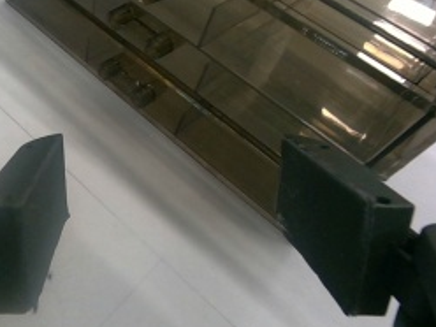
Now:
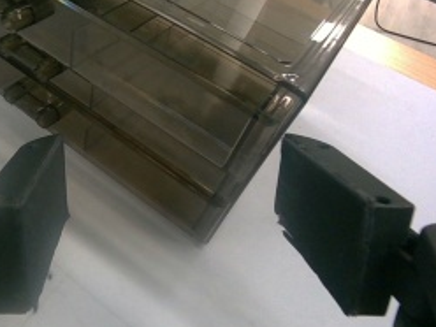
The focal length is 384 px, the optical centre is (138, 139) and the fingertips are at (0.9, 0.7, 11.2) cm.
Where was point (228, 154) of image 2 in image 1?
[377, 151]
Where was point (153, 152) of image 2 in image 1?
[261, 143]
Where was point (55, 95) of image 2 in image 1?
[159, 75]
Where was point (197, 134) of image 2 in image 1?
[339, 128]
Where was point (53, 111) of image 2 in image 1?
[149, 91]
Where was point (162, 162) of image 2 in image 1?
[270, 154]
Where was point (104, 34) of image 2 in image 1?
[250, 12]
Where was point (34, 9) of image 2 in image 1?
out of view
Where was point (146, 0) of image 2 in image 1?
out of view
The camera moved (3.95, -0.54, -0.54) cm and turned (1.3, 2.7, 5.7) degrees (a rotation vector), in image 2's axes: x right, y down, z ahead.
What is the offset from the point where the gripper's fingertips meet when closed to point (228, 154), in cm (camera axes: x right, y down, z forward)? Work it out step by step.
In image 1: (377, 151)
Lens distortion: small
With the camera's turn undone = (377, 151) rotated by (-1.3, -2.7, -5.7) degrees = (353, 137)
Disparity in x = 353 - 228 = 125 px
Pixels from centre = 353 - 138 = 215 px
Depth = (focal length · move right - pixels from centre · move ahead) / disparity = (384 · 3.95 - 215 · (-0.54)) / 125 = (1516.8 - (-116.1)) / 125 = 1632.9 / 125 = 13.1 cm
Right of the camera = (x - centre x) · depth / focal length = (228 - 138) · 13.1 / 384 = 3.1 cm
Down from the camera = (y - centre y) · depth / focal length = (154 - 139) · 13.1 / 384 = 0.5 cm
Offset = (right, down, depth) - fingertips = (3.1, 0.5, 13.1) - (0.9, 0.7, 11.2) = (2.2, -0.2, 1.9) cm
Between the fingers? no
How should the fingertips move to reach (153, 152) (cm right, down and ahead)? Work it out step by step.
In image 1: (261, 143)
Lens distortion: small
With the camera's turn undone = (261, 143) rotated by (-1.3, -2.7, -5.7) degrees = (242, 140)
Disparity in x = 242 - 153 = 89 px
Pixels from centre = 242 - 138 = 104 px
Depth = (focal length · move right - pixels from centre · move ahead) / disparity = (384 · 3.95 - 104 · (-0.54)) / 89 = (1516.8 - (-56.16)) / 89 = 1572.96 / 89 = 17.7 cm
Right of the camera = (x - centre x) · depth / focal length = (153 - 138) · 17.7 / 384 = 0.7 cm
Down from the camera = (y - centre y) · depth / focal length = (152 - 139) · 17.7 / 384 = 0.6 cm
Offset = (right, down, depth) - fingertips = (0.7, 0.6, 17.7) - (0.9, 0.7, 11.2) = (-0.2, -0.1, 6.5) cm
Between the fingers? no
